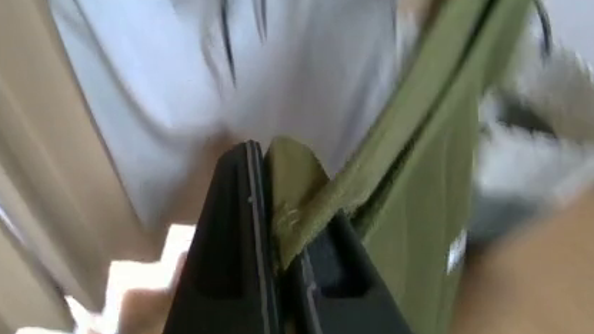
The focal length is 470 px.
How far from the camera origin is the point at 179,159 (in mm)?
831

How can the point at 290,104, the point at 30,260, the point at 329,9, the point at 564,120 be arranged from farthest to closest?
the point at 564,120 → the point at 30,260 → the point at 290,104 → the point at 329,9

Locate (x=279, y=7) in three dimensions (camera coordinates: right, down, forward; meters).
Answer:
(-0.022, -0.188, 0.559)

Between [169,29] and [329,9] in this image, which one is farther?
[169,29]

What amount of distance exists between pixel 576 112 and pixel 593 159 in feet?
0.706

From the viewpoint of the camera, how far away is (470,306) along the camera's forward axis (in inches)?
43.14

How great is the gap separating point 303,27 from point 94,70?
1.017ft

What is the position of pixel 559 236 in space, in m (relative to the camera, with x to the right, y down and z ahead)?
(0.627, 0.169, 1.231)

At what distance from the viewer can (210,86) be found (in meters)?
0.642

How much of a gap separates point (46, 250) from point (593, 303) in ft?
3.777

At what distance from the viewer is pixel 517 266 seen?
1169 mm

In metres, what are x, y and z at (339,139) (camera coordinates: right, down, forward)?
(0.056, -0.039, 0.670)

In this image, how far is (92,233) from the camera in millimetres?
928

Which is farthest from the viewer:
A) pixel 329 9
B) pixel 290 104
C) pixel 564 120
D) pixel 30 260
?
pixel 564 120

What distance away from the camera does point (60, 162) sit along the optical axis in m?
0.775

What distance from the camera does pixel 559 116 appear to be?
990 millimetres

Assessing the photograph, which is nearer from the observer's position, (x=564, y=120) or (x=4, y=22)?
(x=4, y=22)

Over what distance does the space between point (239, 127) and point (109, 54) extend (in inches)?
8.07

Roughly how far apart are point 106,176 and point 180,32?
0.338 metres

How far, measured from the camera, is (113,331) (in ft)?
3.383

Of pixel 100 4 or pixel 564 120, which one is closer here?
pixel 100 4

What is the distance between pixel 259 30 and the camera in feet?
1.907

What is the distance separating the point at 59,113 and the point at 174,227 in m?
0.367
